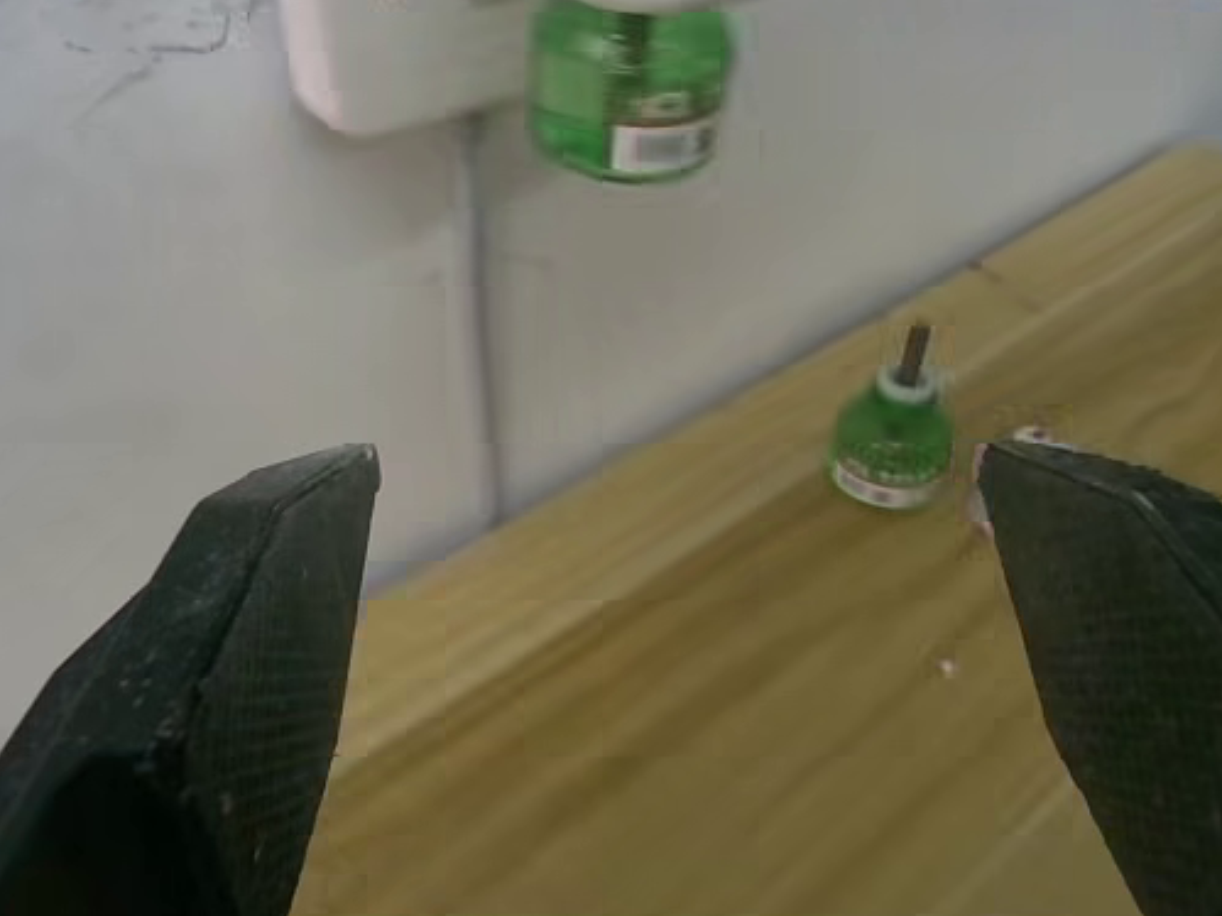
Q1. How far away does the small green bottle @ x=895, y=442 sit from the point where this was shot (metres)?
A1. The camera is 0.353 m from the small green bottle @ x=895, y=442.

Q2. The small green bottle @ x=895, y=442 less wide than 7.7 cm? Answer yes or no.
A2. Yes.

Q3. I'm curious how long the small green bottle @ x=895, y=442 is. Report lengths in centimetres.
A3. around 6.9 cm

